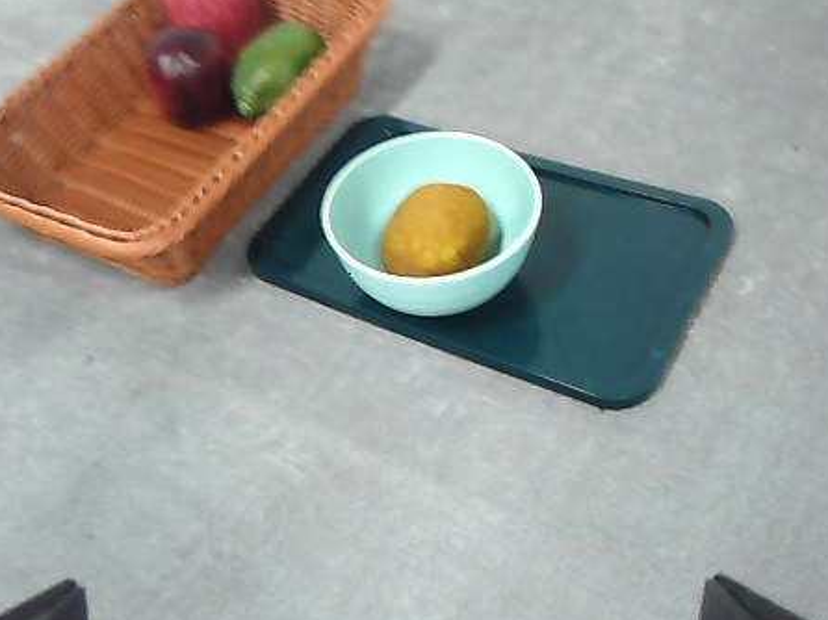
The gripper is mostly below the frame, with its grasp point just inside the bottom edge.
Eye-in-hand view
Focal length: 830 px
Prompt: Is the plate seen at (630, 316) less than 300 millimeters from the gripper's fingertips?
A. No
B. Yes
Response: A. No

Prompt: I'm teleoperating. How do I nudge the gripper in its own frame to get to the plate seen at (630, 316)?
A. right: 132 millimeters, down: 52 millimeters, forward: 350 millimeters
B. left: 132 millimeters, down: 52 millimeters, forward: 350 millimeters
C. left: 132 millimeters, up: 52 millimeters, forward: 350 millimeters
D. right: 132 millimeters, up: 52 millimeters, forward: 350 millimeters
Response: A. right: 132 millimeters, down: 52 millimeters, forward: 350 millimeters

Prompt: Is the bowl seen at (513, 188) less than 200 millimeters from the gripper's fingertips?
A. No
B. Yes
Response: A. No

